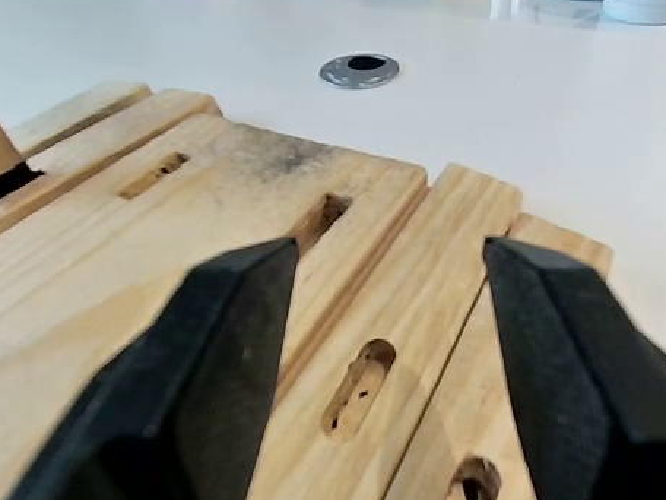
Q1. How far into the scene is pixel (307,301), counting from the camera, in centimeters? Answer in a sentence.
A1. From where the picture was taken, pixel (307,301) is about 13.8 cm away.

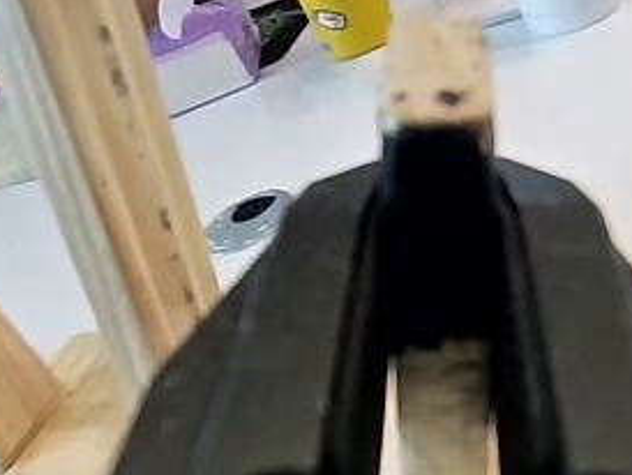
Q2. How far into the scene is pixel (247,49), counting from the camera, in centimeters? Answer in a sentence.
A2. From where the picture was taken, pixel (247,49) is about 67.8 cm away.

